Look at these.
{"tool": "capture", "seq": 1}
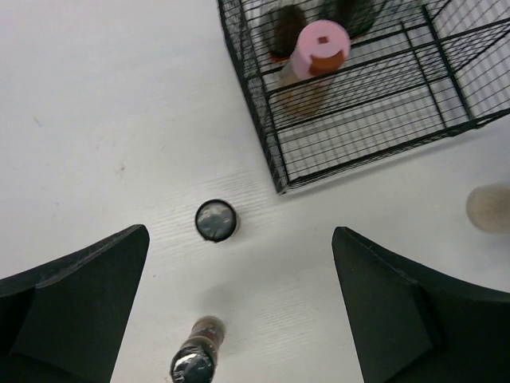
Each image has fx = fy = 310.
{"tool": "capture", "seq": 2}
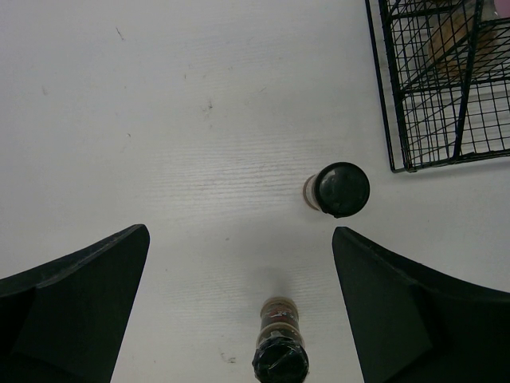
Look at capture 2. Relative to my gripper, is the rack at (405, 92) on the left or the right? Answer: right
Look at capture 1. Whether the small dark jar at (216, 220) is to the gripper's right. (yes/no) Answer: no
